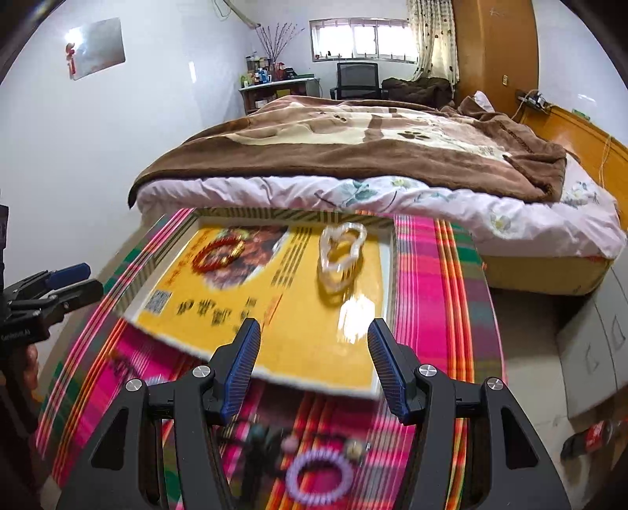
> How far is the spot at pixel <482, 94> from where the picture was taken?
44.4 in
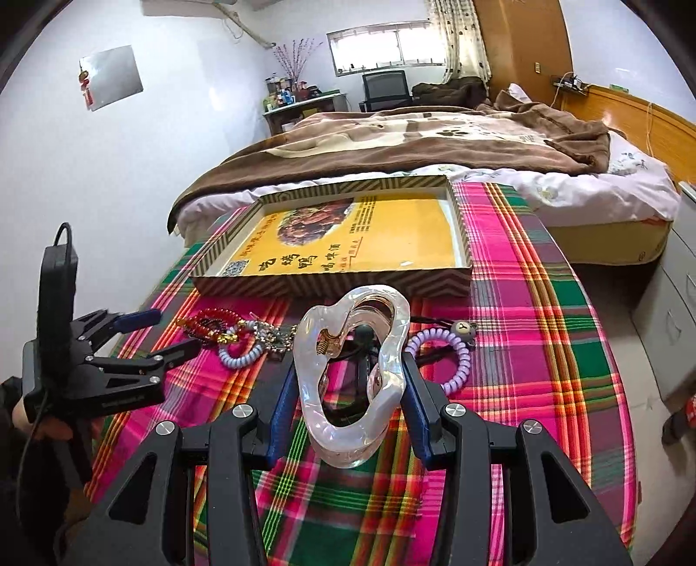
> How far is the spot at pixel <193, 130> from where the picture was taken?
53.9 in
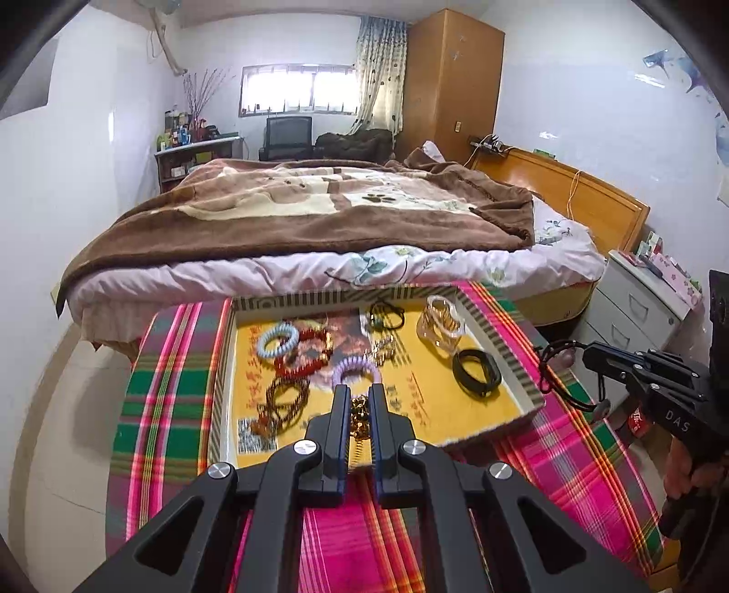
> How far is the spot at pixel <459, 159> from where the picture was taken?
72.2 in
